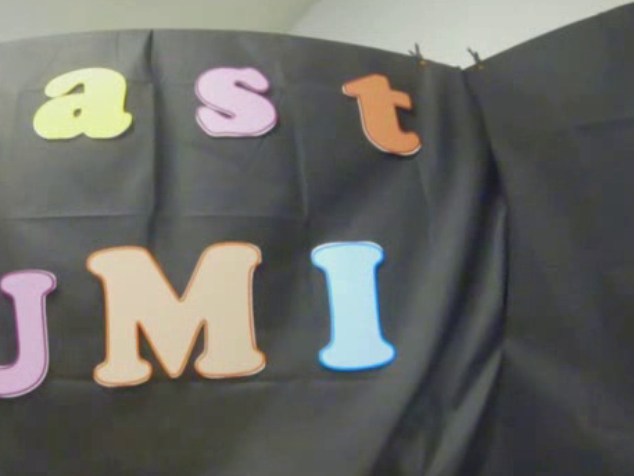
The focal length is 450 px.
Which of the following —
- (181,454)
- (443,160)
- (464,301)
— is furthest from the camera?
(443,160)

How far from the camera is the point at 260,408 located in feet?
2.782

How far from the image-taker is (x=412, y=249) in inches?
40.81

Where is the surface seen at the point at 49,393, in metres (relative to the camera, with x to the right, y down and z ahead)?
(-0.531, 0.351, 0.746)

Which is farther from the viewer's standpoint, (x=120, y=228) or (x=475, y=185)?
(x=475, y=185)

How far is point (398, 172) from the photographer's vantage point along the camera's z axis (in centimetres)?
110.3

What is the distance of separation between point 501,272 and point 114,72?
107.4cm

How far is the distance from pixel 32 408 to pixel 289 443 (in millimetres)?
547

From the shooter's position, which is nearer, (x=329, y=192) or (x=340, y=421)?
(x=340, y=421)

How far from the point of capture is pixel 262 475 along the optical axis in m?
0.795

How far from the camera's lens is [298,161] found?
1.045 meters

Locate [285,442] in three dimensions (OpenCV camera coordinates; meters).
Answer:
(-0.043, 0.460, 0.828)

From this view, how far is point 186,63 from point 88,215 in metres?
0.544

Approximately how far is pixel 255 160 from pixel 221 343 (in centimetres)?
47.4

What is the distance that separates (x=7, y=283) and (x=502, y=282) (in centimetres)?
111.6

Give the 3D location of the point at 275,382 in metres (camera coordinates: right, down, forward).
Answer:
(-0.076, 0.329, 0.872)

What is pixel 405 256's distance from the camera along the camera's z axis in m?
1.027

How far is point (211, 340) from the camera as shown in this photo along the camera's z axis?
86.9 cm

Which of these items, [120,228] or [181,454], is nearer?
[181,454]

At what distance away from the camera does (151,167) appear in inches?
37.61

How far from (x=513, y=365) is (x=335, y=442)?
1.531 ft

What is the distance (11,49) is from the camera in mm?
960

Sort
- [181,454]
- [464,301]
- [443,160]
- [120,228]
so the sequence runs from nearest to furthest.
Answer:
1. [181,454]
2. [120,228]
3. [464,301]
4. [443,160]
